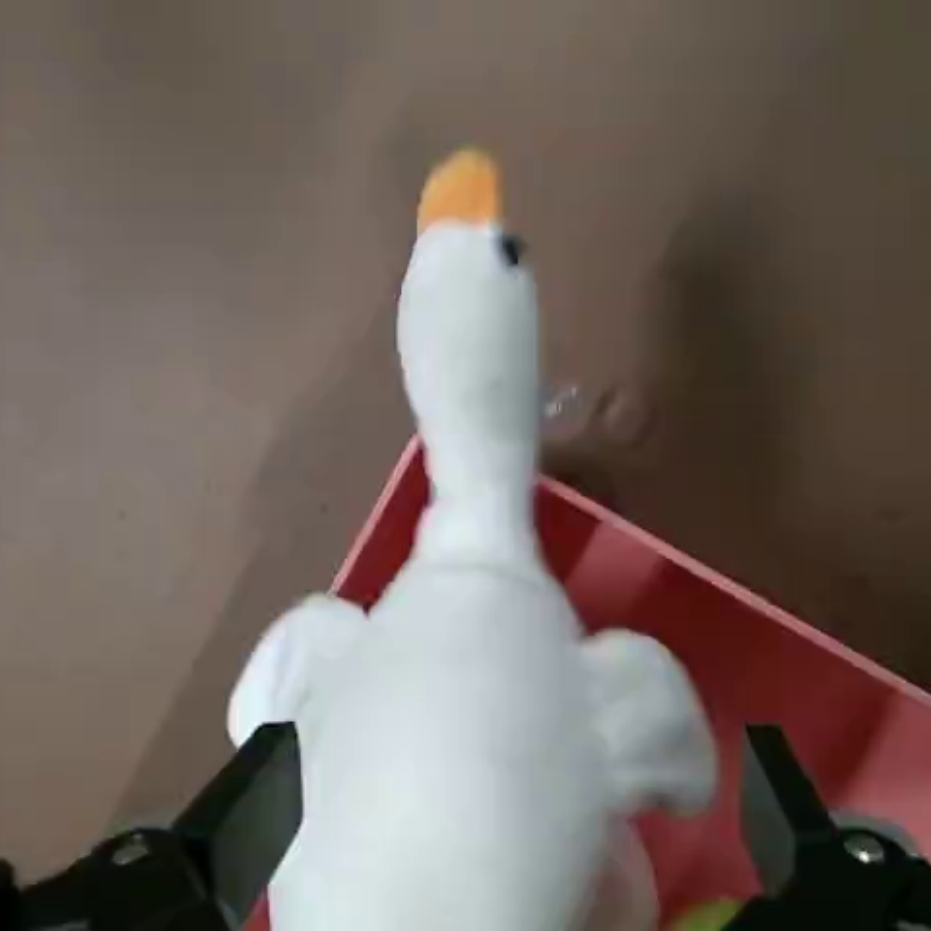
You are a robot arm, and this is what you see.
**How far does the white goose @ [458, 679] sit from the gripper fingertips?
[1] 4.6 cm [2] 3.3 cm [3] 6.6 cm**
[1] 4.6 cm

